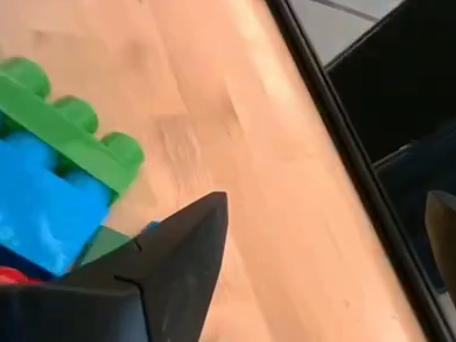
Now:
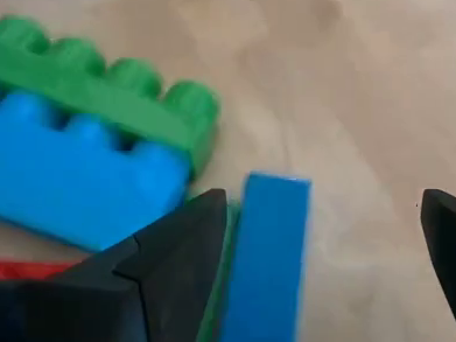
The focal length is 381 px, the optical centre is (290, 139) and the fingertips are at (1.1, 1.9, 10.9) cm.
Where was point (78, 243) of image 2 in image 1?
[18, 253]
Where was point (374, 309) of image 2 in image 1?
out of view
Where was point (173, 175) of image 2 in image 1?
[101, 208]
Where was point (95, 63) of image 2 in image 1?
[43, 88]
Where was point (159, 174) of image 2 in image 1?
[90, 204]
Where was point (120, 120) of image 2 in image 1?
[63, 148]
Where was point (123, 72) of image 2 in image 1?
[69, 106]
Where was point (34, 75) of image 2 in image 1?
out of view
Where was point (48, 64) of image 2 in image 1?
[2, 77]
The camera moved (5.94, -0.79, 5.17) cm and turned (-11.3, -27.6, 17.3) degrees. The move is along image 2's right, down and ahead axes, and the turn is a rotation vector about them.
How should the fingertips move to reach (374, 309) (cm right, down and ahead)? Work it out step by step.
In image 1: out of view, so can't triangulate
Depth by eye: about 16.7 cm
Right of the camera = (x - centre x) * depth / focal length = (374 - 290) * 16.7 / 381 = 3.7 cm
Down from the camera = (y - centre y) * depth / focal length = (309 - 139) * 16.7 / 381 = 7.5 cm
Offset = (right, down, depth) - fingertips = (3.7, 7.5, 16.7) - (1.1, 1.9, 10.9) = (2.6, 5.6, 5.8) cm
Would closing now pinch that exact spot? no
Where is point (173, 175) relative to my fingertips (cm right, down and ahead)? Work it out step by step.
In image 1: (101, 208)
Lens distortion: small
Without the rotation = (101, 208) rotated by (11.3, 27.6, -17.3) degrees = (312, 150)
Parallax in x = 312 - 173 = 139 px
Pixels from centre = 312 - 290 = 22 px
Depth = (focal length * move right - pixels from centre * move ahead) / parallax = (381 * 5.94 - 22 * 5.17) / 139 = (2263.14 - 113.74) / 139 = 2149.4 / 139 = 15.5 cm
Right of the camera = (x - centre x) * depth / focal length = (173 - 290) * 15.5 / 381 = -4.8 cm
Down from the camera = (y - centre y) * depth / focal length = (175 - 139) * 15.5 / 381 = 1.5 cm
Offset = (right, down, depth) - fingertips = (-4.8, 1.5, 15.5) - (1.1, 1.9, 10.9) = (-5.9, -0.4, 4.6) cm
Would closing now pinch that exact spot? no
